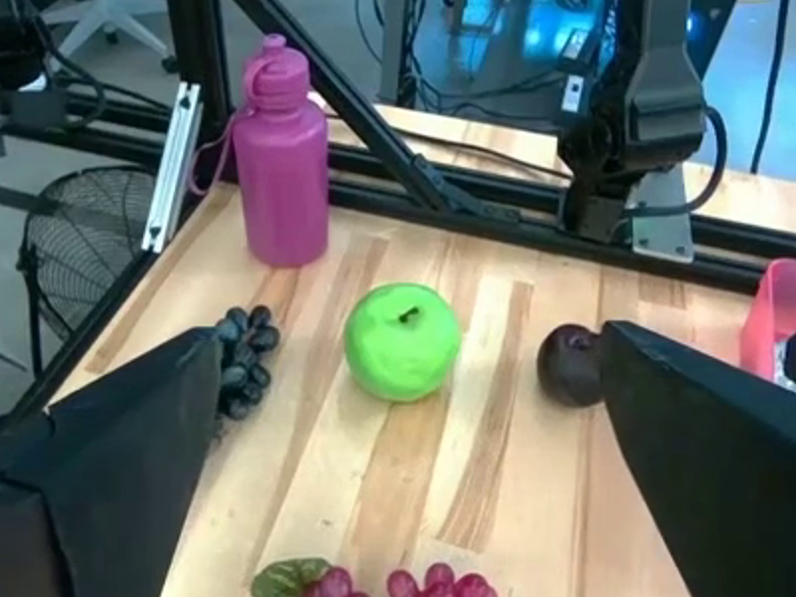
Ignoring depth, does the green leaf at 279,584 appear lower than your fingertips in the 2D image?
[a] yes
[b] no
a
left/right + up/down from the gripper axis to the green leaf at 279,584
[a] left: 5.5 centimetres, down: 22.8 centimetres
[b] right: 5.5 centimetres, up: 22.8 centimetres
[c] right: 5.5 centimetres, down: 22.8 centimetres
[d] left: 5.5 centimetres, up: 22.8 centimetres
a
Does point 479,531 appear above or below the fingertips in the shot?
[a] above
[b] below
b
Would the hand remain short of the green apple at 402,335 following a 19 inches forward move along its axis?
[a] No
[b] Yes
a
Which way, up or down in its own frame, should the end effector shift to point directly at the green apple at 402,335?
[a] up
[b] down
b
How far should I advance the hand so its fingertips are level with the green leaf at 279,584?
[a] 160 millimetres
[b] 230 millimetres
a
